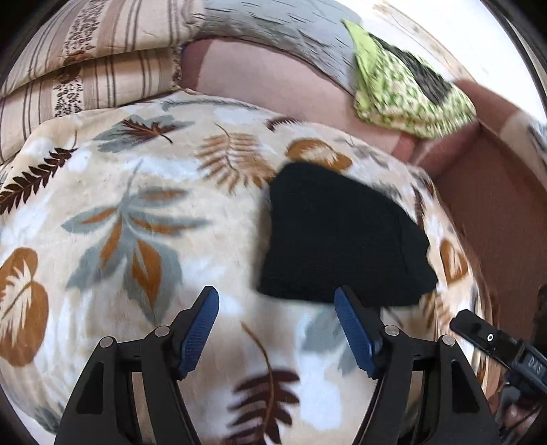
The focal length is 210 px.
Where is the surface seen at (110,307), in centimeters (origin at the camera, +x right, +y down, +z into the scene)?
(-12.5, 5.6, 11.5)

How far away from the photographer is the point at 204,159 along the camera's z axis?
25.4 centimetres

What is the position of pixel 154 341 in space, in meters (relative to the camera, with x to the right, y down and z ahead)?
(-0.047, 0.042, 0.064)

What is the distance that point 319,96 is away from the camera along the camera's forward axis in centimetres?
48.2

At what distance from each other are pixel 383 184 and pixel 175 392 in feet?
1.442

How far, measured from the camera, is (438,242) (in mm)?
356

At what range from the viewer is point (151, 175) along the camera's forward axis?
19.5 cm

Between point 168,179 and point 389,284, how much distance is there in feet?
0.854

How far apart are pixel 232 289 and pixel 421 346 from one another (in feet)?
0.469

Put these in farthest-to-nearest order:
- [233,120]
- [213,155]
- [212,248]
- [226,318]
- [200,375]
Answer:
[233,120] > [213,155] > [212,248] > [226,318] > [200,375]

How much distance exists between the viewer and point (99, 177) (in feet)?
0.569

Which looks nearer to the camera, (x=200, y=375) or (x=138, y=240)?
(x=200, y=375)

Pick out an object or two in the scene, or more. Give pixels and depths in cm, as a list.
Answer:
- sofa (274, 79): 45.7 cm

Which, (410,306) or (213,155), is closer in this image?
(410,306)

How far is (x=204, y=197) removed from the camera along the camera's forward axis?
0.216 metres

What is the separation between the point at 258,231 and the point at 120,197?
15.2 cm

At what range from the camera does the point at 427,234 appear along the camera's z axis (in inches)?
13.88

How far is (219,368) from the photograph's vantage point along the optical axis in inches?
4.95
